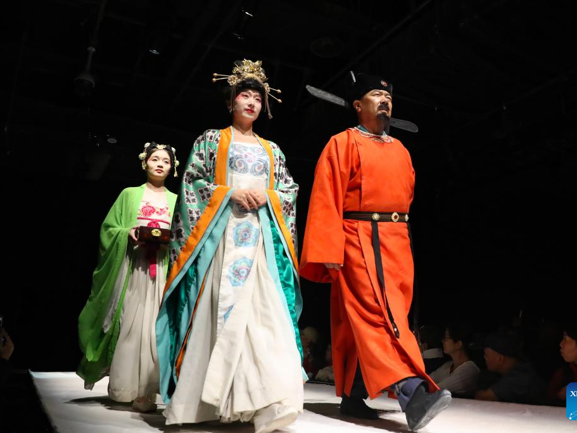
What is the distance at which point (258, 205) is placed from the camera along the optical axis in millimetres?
2714

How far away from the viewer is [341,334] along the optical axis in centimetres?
283

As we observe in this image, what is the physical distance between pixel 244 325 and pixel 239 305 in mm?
98

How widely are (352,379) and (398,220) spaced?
0.84 metres

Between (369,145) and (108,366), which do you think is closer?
(369,145)

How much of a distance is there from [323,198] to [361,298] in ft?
1.78

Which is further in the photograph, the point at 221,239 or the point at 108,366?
the point at 108,366

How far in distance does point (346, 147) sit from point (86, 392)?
261 cm

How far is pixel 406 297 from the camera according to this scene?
279 cm

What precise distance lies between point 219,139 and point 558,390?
9.35 feet

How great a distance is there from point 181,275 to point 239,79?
1.13m

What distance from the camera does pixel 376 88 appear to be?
3119 mm

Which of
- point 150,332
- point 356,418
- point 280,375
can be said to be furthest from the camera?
point 150,332

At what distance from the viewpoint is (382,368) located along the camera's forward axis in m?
2.43

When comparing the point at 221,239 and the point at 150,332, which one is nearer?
the point at 221,239

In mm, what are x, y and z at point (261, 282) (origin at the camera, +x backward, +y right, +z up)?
(-2591, -124, -308)

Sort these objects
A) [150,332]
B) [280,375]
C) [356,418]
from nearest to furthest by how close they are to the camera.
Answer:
[280,375] → [356,418] → [150,332]

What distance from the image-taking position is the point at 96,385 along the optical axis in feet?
15.2

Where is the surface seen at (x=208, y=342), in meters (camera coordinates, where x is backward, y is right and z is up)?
(-2.52, -0.37, -0.57)

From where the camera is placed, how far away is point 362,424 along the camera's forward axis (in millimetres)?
2603

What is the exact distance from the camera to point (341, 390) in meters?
2.86

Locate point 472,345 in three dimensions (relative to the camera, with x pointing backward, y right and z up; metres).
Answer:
(-5.13, 1.71, -1.20)

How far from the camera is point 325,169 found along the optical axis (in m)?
2.90
